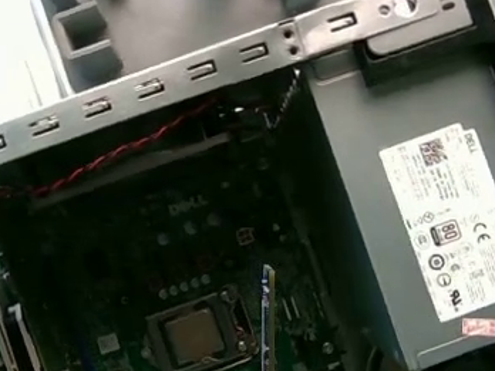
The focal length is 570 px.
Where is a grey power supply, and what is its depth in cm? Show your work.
Pixel: (434, 213)
Opposite edges: (388, 82), (472, 349)
Size in pixels = √((472 - 388)² + (349 - 82)²) = 280 px
Real size ≈ 11.9 cm
Distance from the camera = focal length × real size / size in pixels = 570 × 11.9 / 280 = 24.2 cm
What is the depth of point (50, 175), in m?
0.237
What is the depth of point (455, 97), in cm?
23.9
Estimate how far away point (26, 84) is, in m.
0.390
